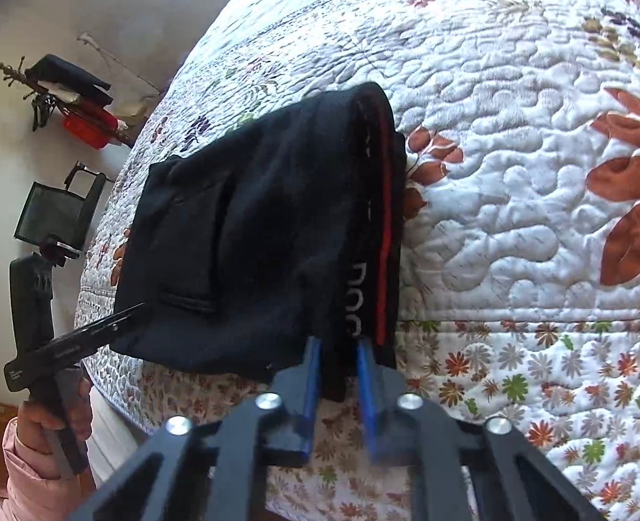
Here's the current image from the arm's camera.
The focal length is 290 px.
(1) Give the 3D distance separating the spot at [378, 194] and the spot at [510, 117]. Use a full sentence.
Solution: Taking depth into account, the spot at [378, 194] and the spot at [510, 117] are 4.2 inches apart.
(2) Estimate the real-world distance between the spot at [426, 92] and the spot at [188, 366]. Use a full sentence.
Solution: Measured point to point, the spot at [426, 92] and the spot at [188, 366] are 10.2 inches apart.
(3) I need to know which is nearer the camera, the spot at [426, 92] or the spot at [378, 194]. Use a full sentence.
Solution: In the depth comparison of the spot at [426, 92] and the spot at [378, 194], the closer one is the spot at [378, 194].
